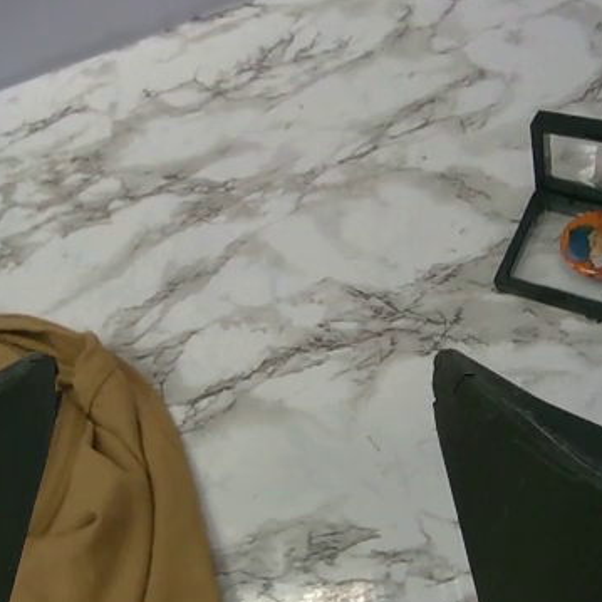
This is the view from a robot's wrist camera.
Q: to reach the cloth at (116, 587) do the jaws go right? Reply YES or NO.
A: NO.
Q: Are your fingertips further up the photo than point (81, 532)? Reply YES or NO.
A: YES.
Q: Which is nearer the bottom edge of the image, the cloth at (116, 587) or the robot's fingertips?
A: The cloth at (116, 587).
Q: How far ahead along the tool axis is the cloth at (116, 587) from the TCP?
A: 2.0 centimeters.
